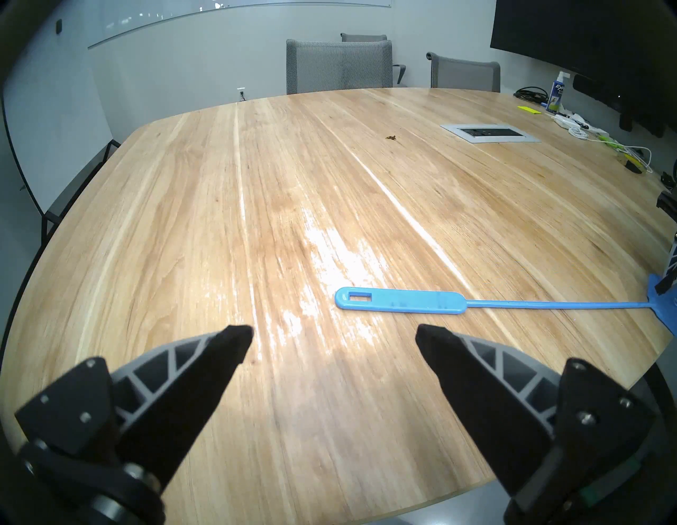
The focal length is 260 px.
**From this vantage point, how far off is the spot at 498,66? Roughly is fine.**
42 in

**the depth at the spot at 145,69? Roughly is fine.**
69 in

**What is the true 3D distance from the spot at 280,381 to the spot at 398,269? Roughly is fine.**
6 in

**Estimate the camera's range to the spot at 399,463. Roughly is fine.**
6 in

**What is the depth value of the spot at 398,269? Roughly is fine.**
10 in

**Work out which of the spot at 280,381 and the spot at 316,46 is closer to the camera.**
The spot at 280,381

**Measure the straight-line distance from the spot at 498,66 to the spot at 316,46. Roughly is fine.**
35 in

**What is the depth value of the spot at 155,104? Roughly is fine.**
78 in

